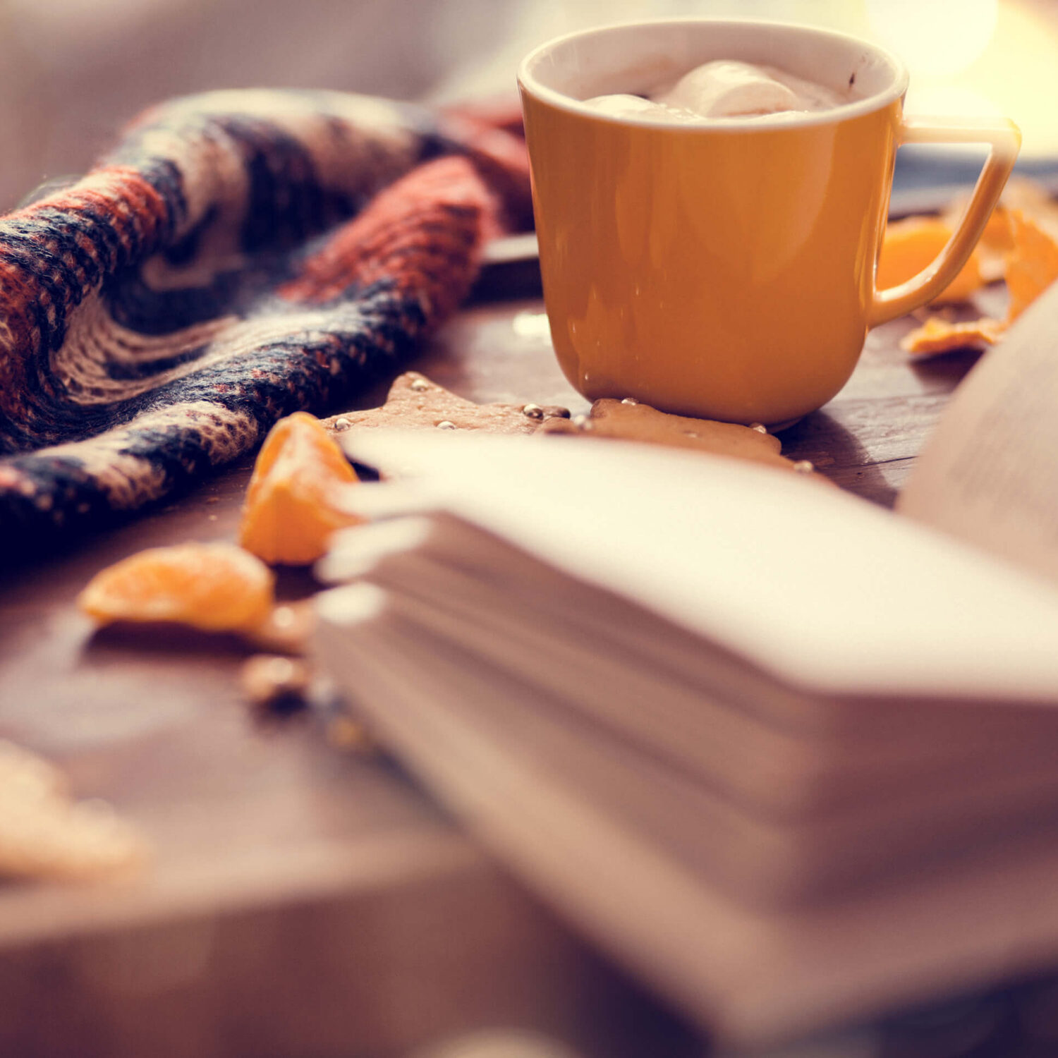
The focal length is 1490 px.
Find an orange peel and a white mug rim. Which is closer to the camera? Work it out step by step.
Orange peel: pixel (922, 253), depth ≈ 39.6 cm
White mug rim: pixel (717, 124), depth ≈ 30.3 cm
Depths: 30.3 < 39.6
Closer to the camera: white mug rim
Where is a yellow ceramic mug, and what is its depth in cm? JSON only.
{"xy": [726, 218], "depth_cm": 31.2}
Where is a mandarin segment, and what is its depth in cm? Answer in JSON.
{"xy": [183, 587], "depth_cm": 28.5}
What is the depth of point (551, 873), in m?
0.234
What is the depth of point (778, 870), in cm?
22.7
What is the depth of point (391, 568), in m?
0.265
